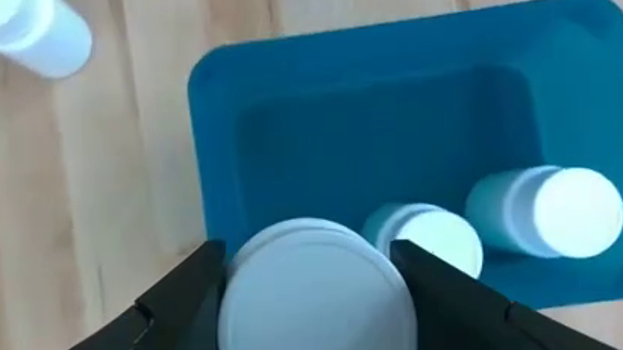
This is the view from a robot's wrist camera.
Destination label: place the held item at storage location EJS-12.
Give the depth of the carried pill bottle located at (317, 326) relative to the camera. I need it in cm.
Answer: 8.3 cm.
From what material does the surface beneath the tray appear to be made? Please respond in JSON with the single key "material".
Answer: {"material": "wood"}
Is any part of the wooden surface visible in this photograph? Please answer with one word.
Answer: Yes
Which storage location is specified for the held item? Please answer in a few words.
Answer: Storage location EJS-12
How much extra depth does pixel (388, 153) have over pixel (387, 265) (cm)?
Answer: 18.7 cm.
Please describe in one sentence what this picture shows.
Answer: A black gripper holds a white-capped container over a blue tray containing two other white-capped containers, while a further white container stands outside the tray at the upper left.
